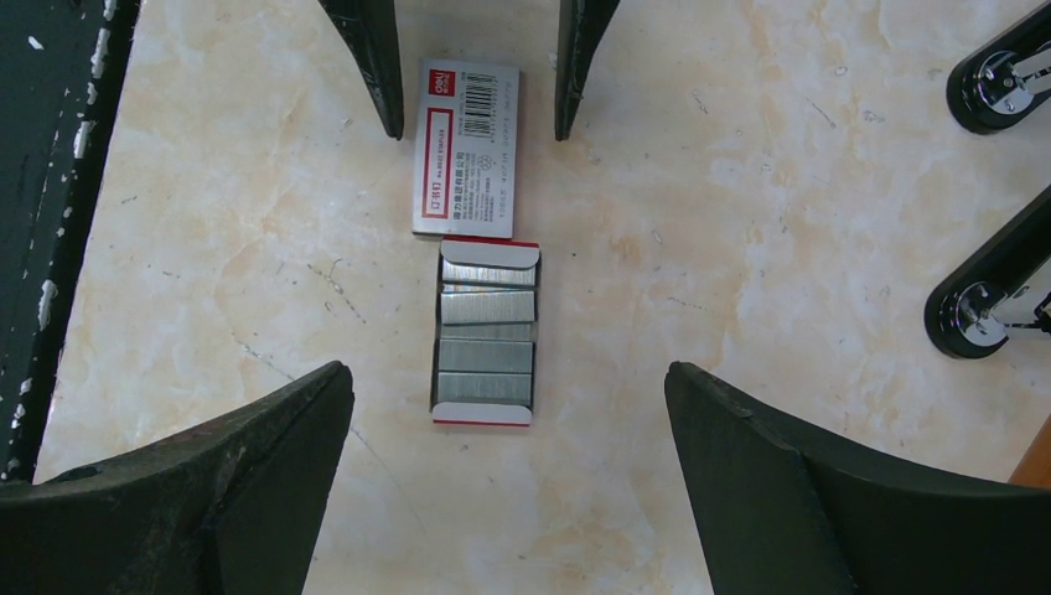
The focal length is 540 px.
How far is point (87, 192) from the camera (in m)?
0.20
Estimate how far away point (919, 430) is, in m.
0.24
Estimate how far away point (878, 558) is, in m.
0.06
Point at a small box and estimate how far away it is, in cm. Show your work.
Pixel: (469, 92)
Edge pixels: (462, 234), (469, 64)
Size in the image = √((469 − 462)² + (234 − 64)²) = 170 px
Real size ≈ 6.7 cm
Depth = focal length × real size / size in the image = 540 × 6.7 / 170 = 21.3 cm
